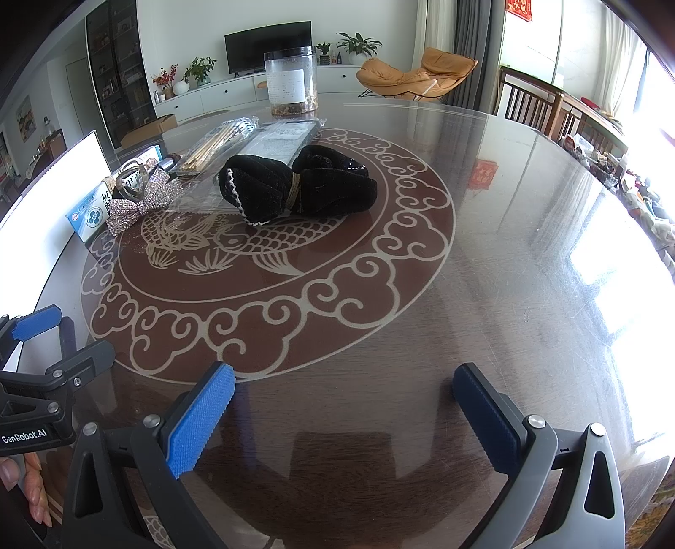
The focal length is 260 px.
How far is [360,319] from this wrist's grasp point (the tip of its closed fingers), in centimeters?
2.3

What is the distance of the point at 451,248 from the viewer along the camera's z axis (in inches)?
6.44

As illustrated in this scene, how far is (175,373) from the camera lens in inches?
4.41

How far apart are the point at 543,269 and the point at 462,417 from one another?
0.134m

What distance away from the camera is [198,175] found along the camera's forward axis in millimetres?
231

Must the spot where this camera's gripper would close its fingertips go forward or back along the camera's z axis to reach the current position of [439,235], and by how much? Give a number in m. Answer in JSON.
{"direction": "forward", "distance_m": 0.042}

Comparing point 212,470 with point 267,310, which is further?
point 267,310

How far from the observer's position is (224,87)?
6.124 ft

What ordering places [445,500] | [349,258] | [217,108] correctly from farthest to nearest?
[217,108] → [349,258] → [445,500]

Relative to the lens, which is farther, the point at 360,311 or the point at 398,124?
the point at 398,124

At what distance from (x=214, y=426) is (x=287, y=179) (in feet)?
0.462

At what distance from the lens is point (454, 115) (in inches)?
15.04

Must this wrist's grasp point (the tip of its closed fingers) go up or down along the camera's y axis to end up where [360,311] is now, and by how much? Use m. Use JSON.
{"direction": "up", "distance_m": 0.025}

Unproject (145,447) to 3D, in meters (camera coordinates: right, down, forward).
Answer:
(-0.057, 0.046, 0.048)

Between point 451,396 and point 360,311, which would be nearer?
point 451,396

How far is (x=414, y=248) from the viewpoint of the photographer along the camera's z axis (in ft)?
0.533

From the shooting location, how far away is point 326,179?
15.4cm

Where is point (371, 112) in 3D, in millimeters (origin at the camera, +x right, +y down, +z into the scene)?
(49, -290, 352)

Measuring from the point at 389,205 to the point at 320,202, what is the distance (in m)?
0.057

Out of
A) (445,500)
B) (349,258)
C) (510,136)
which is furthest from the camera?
(510,136)

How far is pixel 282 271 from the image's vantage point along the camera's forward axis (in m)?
0.151

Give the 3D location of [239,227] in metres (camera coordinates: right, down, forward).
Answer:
(-0.075, -0.045, 0.176)

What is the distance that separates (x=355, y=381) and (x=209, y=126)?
48.4cm

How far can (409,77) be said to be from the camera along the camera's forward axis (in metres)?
1.286

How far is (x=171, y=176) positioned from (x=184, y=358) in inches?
7.62

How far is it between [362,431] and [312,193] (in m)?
0.138

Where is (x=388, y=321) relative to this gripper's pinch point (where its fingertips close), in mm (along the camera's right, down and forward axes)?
(23, -20, 3)
